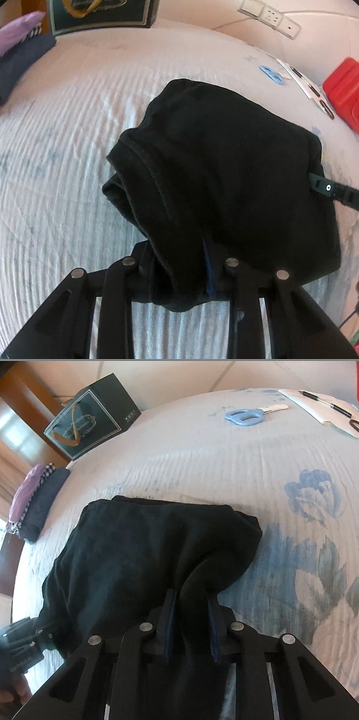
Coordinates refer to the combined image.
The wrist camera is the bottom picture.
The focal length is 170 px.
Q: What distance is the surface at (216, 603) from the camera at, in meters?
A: Looks like 0.096m.
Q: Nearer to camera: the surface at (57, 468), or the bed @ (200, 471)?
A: Closer: the bed @ (200, 471)
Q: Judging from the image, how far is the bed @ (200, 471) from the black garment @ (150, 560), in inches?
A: Just about 4.6in.
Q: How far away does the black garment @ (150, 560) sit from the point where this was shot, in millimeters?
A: Around 140mm.
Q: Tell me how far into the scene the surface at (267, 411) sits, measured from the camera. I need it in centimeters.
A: It's about 19.6cm away.
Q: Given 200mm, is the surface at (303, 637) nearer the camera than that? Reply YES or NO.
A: YES
